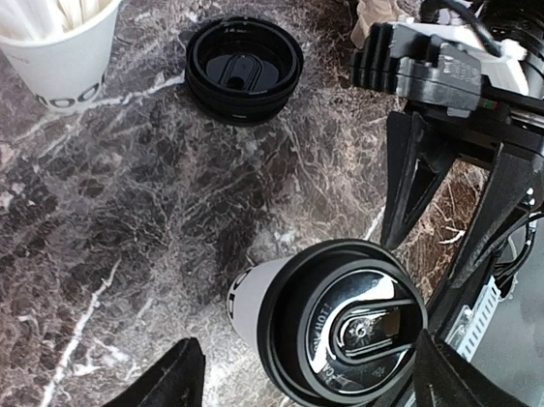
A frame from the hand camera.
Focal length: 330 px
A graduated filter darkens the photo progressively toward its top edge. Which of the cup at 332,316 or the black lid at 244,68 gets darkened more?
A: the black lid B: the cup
A
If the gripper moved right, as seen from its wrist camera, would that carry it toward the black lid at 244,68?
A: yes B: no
B
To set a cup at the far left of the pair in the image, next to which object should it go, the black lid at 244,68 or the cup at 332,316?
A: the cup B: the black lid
B
